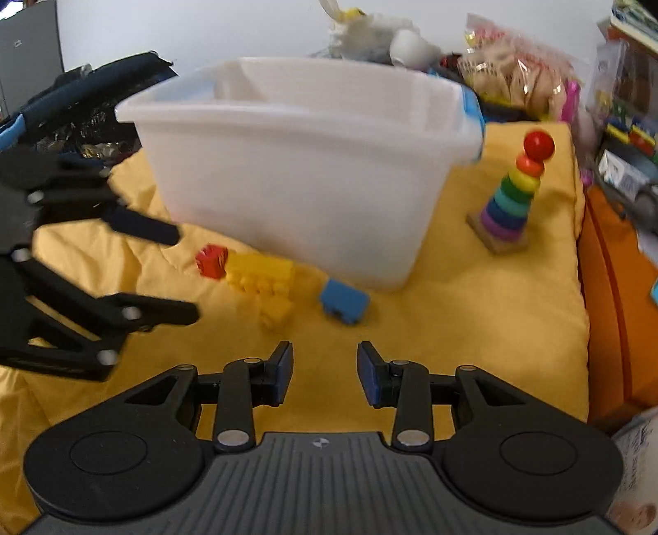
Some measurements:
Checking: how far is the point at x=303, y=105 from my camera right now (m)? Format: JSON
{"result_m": 0.282}

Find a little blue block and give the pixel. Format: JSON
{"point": [344, 303]}

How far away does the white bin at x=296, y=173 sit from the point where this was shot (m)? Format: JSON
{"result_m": 0.173}

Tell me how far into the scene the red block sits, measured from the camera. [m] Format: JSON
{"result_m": 0.216}

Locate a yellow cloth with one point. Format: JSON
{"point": [473, 329]}

